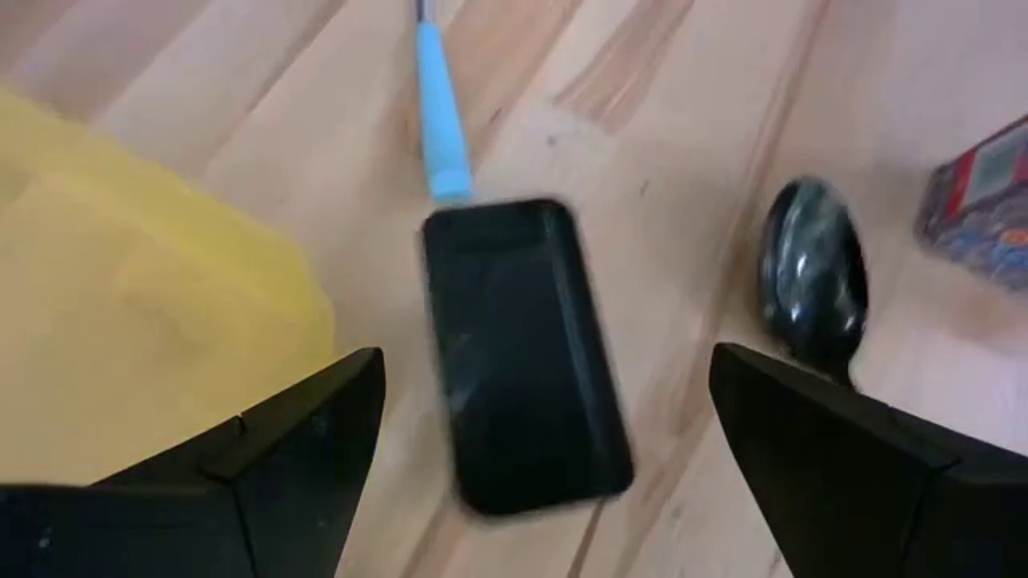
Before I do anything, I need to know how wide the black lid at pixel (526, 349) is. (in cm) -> Side to side, the width of the black lid at pixel (526, 349) is about 3.0 cm.
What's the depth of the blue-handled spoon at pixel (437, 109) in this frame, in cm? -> In camera coordinates, the blue-handled spoon at pixel (437, 109) has a depth of 19.1 cm.
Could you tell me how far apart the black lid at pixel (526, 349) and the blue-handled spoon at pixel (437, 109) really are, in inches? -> From the black lid at pixel (526, 349) to the blue-handled spoon at pixel (437, 109) it is 5.0 in.
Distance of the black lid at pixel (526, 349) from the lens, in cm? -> The black lid at pixel (526, 349) has a depth from the camera of 9.3 cm.
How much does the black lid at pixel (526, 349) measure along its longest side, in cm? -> The estimate for the length of the black lid at pixel (526, 349) is 5.5 cm.
